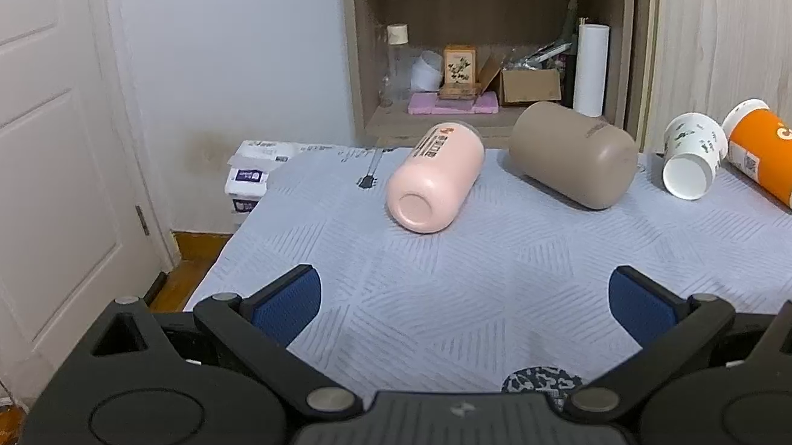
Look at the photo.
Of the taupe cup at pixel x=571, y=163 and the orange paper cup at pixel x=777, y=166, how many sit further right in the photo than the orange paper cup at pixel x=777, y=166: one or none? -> None
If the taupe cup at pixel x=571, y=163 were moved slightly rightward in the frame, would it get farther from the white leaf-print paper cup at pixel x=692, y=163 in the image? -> No
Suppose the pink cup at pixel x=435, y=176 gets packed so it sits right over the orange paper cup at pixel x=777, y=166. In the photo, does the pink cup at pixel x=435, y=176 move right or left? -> Right
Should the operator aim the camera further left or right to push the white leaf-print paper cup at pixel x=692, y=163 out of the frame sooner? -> Left
